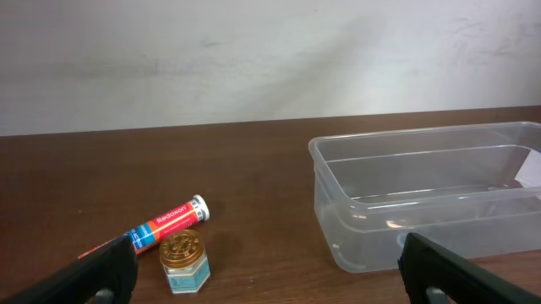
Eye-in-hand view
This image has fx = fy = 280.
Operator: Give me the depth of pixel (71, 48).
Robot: around 512 mm
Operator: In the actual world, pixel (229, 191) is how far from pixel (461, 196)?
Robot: around 283 mm
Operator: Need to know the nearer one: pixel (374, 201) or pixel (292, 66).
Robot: pixel (374, 201)
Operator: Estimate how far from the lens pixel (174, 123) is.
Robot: around 610 mm
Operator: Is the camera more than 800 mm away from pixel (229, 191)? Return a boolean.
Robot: false
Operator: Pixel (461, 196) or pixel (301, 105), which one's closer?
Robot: pixel (461, 196)
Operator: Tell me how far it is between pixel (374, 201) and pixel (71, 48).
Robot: around 598 mm
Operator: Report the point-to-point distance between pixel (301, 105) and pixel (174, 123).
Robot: around 286 mm
